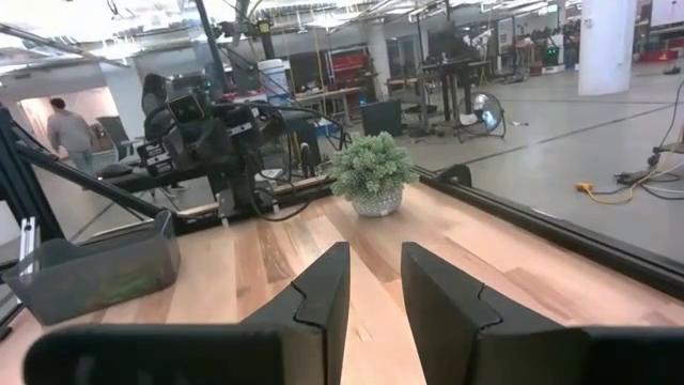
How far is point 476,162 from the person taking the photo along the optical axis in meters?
3.665

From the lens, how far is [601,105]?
4041 mm

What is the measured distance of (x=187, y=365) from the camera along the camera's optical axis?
0.036 meters

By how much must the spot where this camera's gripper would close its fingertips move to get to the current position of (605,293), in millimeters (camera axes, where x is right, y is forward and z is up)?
(254, 237, -81)

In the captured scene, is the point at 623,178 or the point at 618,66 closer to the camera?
the point at 623,178

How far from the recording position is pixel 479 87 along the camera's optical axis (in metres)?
4.261

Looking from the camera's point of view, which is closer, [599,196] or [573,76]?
[599,196]

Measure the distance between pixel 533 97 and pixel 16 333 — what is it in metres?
4.947

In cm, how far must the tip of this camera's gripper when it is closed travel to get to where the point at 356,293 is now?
32.5

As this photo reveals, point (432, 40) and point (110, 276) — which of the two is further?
point (432, 40)

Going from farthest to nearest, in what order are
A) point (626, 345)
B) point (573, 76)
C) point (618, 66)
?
point (573, 76) > point (618, 66) > point (626, 345)

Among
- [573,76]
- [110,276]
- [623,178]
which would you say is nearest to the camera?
[110,276]

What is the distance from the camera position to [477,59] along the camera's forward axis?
4.158 metres

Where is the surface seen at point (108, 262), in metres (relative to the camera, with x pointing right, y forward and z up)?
(-0.324, 0.475, -0.094)

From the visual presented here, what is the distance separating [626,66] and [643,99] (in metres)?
0.425

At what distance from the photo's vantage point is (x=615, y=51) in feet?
12.503

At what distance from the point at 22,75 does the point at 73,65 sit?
427 mm

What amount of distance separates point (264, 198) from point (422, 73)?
389.0 cm

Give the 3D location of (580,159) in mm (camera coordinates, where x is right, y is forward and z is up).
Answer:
(2166, 3138, 316)

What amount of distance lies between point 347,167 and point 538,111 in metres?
4.458

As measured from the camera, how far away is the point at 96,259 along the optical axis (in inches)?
18.40

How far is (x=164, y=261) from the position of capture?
1.658 ft

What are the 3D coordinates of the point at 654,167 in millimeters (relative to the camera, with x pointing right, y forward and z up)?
(2450, 2704, 214)

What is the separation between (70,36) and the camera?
10.639 feet

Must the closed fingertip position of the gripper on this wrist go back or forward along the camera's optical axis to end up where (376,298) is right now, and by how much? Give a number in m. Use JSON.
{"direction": "forward", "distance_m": 0.293}

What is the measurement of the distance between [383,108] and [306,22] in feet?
4.169

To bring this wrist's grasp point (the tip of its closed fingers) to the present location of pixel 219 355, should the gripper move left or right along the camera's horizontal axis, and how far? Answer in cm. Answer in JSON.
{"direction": "left", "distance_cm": 2.3}
